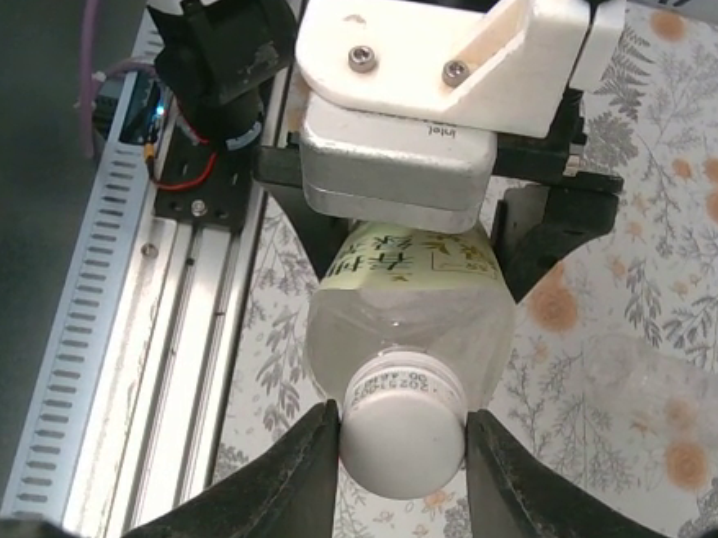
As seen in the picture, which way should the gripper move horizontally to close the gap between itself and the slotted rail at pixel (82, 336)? left
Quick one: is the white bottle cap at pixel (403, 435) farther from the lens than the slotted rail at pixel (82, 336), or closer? closer
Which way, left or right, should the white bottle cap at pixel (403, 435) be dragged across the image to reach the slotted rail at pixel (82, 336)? left
